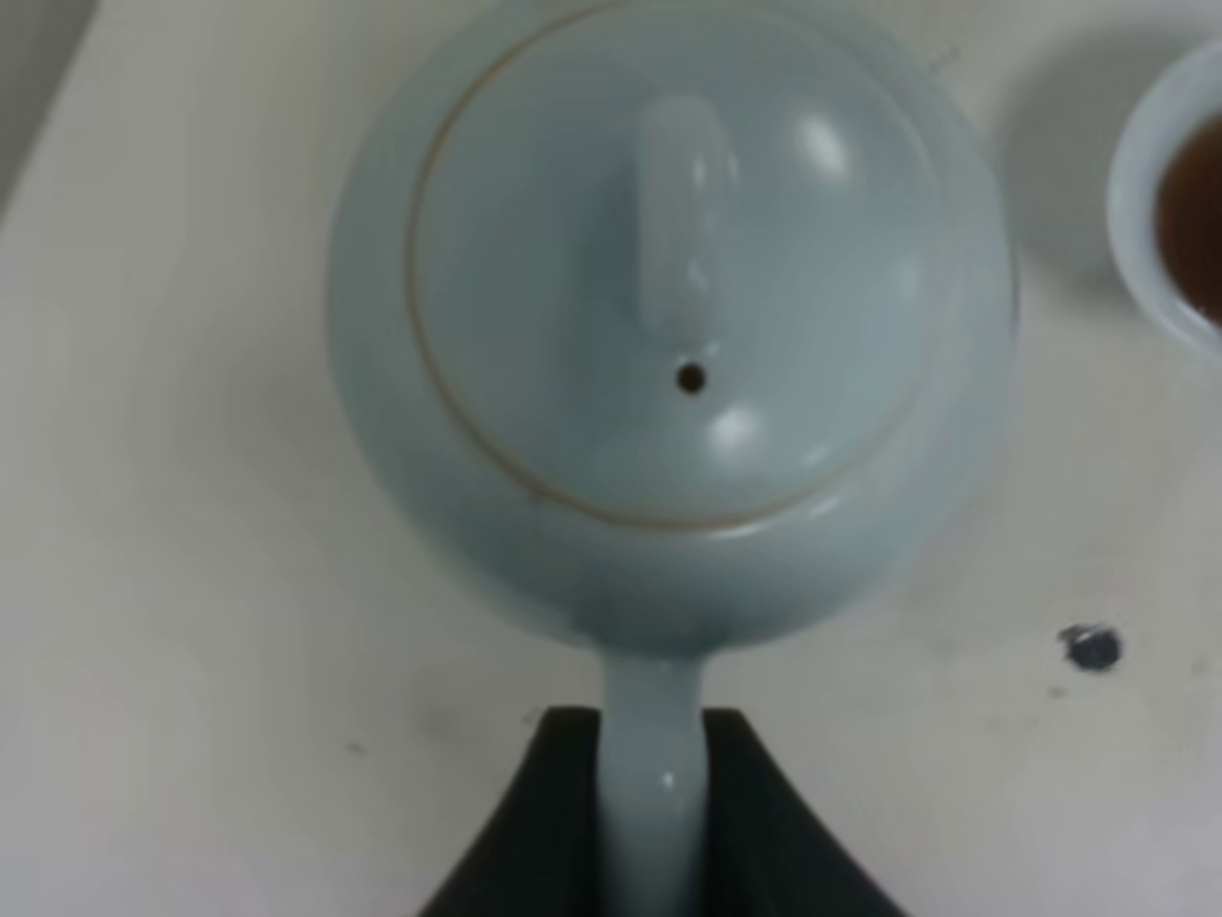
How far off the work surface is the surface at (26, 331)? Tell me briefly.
Relative to the work surface, the height of the surface at (26, 331) is 0.0 inches.
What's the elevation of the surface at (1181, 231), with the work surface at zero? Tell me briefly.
Relative to the work surface, the height of the surface at (1181, 231) is 1.2 inches.
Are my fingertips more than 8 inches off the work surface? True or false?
False.
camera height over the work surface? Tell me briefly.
The camera is 9.4 inches above the work surface.
